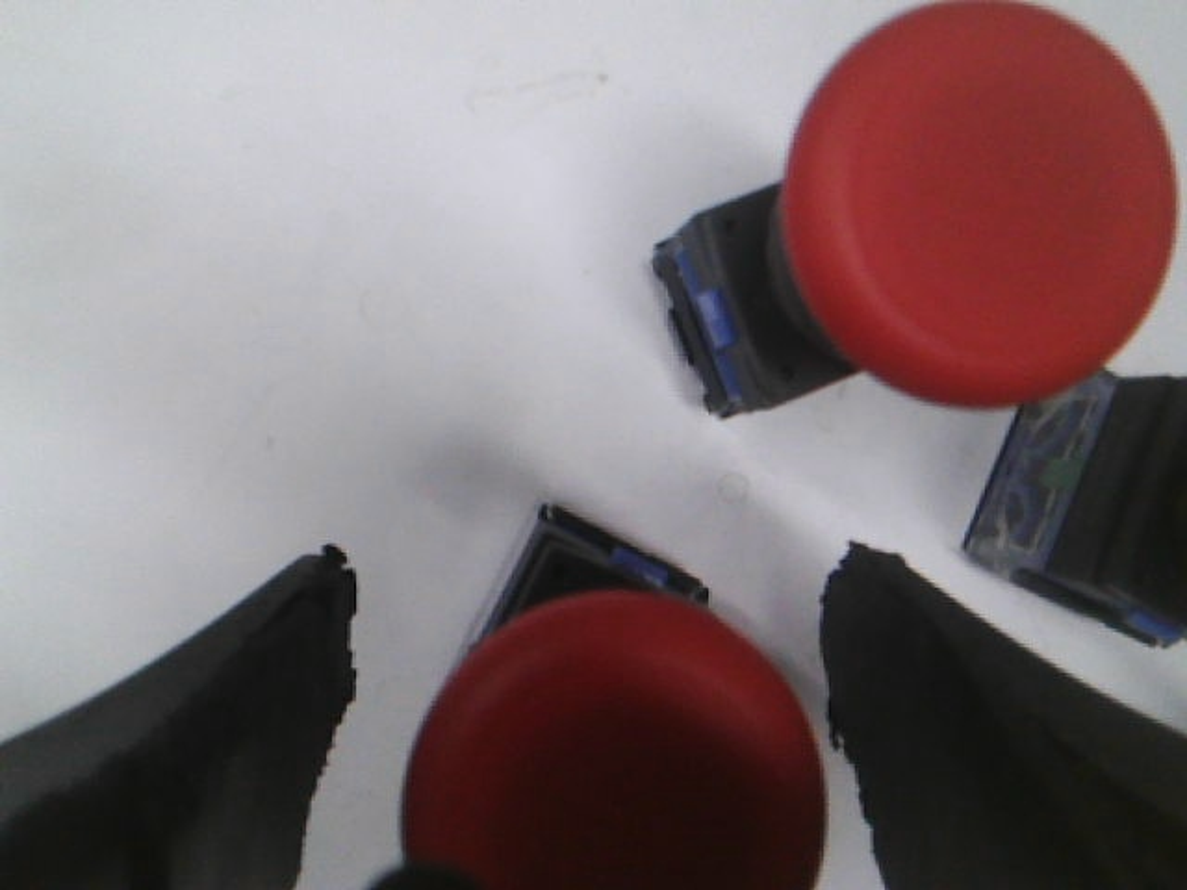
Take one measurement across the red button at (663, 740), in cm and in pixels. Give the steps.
Real size ≈ 3.6 cm
Edge pixels: (418, 740), (813, 740)
Size in pixels = 813 − 418 = 395 px
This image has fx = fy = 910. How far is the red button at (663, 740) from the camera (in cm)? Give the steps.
Distance from the camera = focal length × real size / size in pixels = 910 × 3.6 / 395 = 8.3 cm
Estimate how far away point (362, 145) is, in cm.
15.3
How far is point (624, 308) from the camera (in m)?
0.158
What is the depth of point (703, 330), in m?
0.140
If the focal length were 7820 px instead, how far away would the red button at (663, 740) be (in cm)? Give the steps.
Distance from the camera = focal length × real size / size in pixels = 7820 × 3.6 / 395 = 71.3 cm
